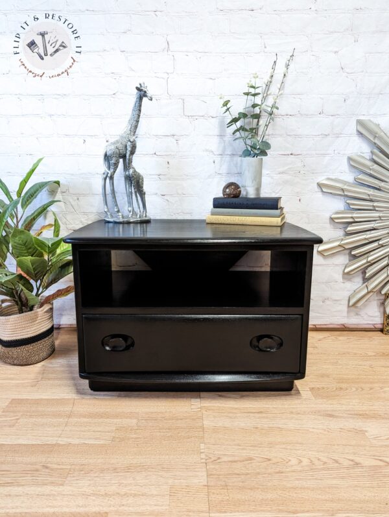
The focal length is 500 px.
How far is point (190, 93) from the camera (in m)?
1.589
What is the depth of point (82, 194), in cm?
165.6
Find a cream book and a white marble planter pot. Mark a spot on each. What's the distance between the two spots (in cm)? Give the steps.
Cream book: pixel (246, 220), depth ≈ 143.4 cm
White marble planter pot: pixel (251, 176), depth ≈ 153.5 cm
Difference in the image plane ≈ 14.5 cm
Depth difference = 153.5 - 143.4 = 10.1 cm
Distance = √(difference in the image plane² + depth difference²) = √(14.5² + 10.1²) = 17.7 cm
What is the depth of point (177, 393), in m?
1.359
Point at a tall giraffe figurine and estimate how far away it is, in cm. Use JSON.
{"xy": [129, 170], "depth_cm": 145.2}
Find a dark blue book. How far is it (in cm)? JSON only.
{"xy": [247, 203], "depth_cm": 143.8}
